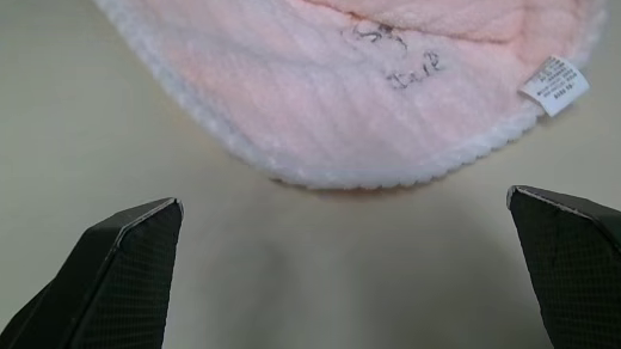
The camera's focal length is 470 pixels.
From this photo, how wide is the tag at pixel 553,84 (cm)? 2.1 centimeters
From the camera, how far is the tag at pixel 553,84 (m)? 0.207 meters
